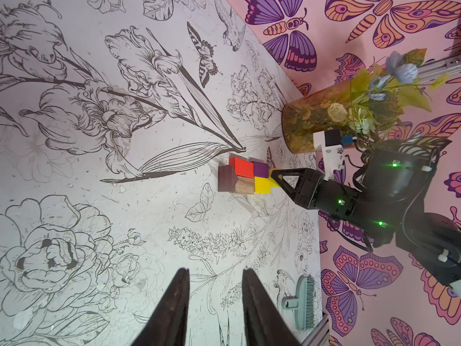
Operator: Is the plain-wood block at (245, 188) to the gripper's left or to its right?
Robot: right
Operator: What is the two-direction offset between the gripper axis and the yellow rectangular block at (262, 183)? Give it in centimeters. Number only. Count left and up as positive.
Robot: -9.4, -12.1
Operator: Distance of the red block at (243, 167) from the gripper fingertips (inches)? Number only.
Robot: 11.0
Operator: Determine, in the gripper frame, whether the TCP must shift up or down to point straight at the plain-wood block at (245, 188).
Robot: down
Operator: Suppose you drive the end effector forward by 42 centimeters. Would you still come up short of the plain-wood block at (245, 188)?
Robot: No
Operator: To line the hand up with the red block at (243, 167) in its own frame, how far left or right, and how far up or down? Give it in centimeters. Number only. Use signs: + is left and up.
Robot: -4.8, -7.3
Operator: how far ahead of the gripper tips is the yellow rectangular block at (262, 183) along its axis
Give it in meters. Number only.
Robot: 0.292
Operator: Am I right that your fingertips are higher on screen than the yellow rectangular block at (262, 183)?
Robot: No
